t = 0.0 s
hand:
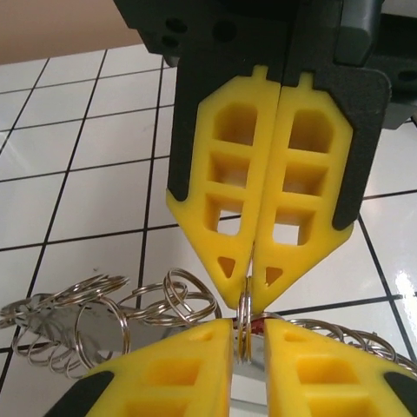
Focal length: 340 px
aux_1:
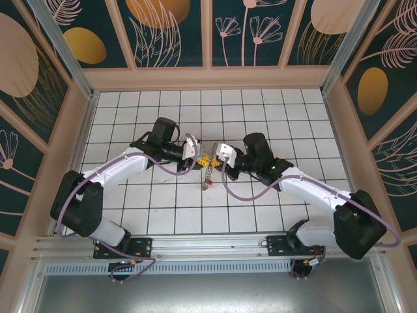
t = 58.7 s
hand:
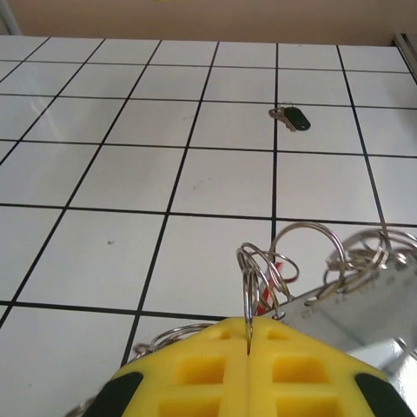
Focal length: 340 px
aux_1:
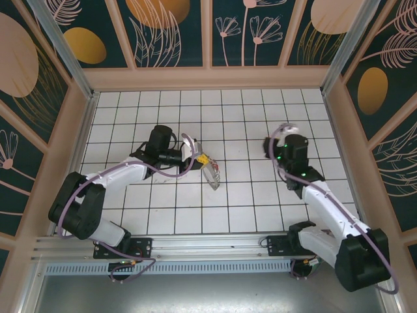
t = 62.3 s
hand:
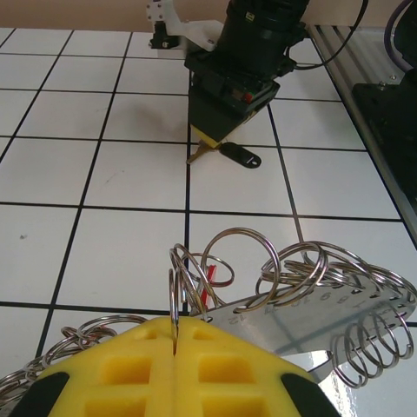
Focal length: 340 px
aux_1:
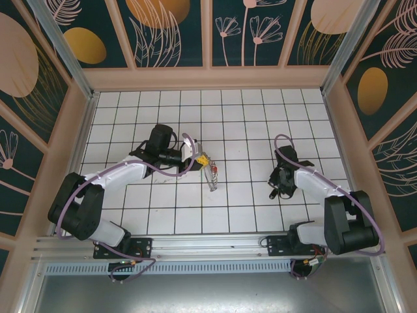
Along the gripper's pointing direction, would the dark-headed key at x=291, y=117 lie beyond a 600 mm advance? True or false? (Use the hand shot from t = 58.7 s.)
False.

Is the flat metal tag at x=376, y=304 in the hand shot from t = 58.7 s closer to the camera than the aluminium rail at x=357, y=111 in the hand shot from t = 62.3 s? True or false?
True.

